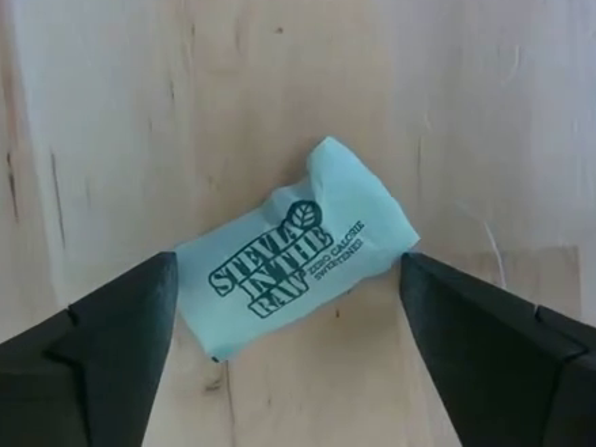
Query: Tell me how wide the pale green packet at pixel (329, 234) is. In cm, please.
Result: 2.7
